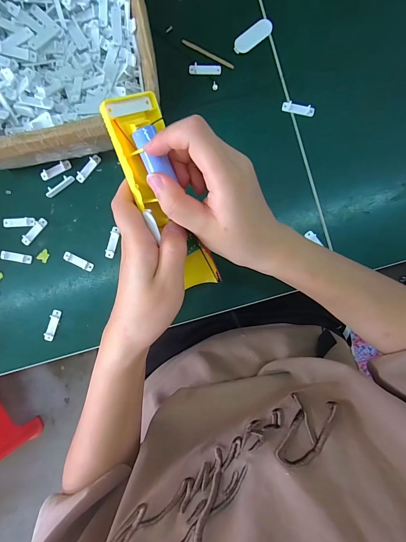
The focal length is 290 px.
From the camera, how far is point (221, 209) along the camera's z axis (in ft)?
0.66

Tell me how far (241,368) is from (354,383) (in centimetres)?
14.0

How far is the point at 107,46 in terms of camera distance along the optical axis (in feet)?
1.02

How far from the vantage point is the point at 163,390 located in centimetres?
40.3

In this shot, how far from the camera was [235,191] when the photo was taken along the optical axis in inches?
7.65

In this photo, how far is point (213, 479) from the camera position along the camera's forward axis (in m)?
0.24

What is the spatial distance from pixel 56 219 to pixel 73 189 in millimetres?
42

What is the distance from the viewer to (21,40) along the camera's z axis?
0.970 ft

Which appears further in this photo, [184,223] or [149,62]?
[149,62]

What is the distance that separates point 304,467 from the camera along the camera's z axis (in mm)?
209

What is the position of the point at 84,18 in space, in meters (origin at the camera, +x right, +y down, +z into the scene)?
(-0.124, -0.265, 0.310)

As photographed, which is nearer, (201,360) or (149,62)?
(149,62)

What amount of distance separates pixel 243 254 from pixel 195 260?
62 millimetres

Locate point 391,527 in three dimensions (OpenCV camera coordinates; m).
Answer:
(0.104, 0.142, 0.163)

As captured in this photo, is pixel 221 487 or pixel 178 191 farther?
pixel 221 487

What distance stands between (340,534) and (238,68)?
0.43 metres

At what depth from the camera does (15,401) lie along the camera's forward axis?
3.751ft

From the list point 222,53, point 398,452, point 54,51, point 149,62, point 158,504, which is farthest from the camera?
point 222,53

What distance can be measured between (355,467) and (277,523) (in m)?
0.07

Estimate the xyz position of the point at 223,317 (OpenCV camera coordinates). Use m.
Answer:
(0.032, 0.071, 0.454)

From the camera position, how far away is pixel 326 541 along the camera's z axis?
0.17 m

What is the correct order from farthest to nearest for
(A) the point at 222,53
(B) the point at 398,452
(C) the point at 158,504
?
(A) the point at 222,53
(C) the point at 158,504
(B) the point at 398,452

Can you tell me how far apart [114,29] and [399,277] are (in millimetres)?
1177
